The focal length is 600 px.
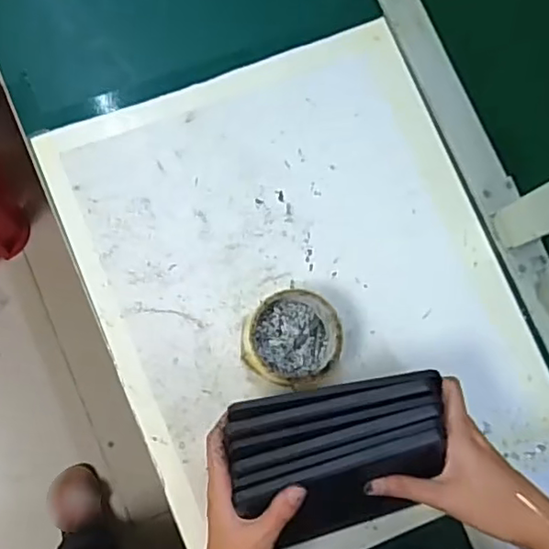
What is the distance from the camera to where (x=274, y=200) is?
2.024 feet

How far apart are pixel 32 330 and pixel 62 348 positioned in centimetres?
7.7

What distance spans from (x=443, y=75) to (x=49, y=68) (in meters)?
0.409

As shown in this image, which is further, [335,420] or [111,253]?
[111,253]

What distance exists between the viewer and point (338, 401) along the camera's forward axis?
48.4 cm

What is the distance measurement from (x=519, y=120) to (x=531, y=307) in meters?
0.415

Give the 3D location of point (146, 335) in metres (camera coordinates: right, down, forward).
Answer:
(-0.123, 0.059, 0.562)

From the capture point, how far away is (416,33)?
2.269 feet

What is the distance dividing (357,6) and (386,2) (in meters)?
0.030

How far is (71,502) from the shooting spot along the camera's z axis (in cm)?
117.6

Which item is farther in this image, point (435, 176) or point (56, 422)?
point (56, 422)

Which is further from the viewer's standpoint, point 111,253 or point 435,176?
point 435,176

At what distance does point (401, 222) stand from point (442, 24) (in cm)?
49.3

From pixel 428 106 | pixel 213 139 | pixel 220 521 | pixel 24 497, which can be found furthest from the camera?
pixel 24 497

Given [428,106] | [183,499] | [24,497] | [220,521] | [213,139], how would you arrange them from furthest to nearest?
[24,497]
[428,106]
[213,139]
[183,499]
[220,521]

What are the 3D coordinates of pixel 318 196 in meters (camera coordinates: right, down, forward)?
(0.041, -0.076, 0.628)

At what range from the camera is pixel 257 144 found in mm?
627

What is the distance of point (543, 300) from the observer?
0.656m

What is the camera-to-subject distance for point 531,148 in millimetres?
957

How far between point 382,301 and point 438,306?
0.058m

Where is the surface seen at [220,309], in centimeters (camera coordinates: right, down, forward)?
(-5.3, 3.5, 58.1)

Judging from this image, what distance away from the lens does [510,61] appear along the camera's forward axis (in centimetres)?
95.1

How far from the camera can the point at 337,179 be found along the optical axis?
636mm
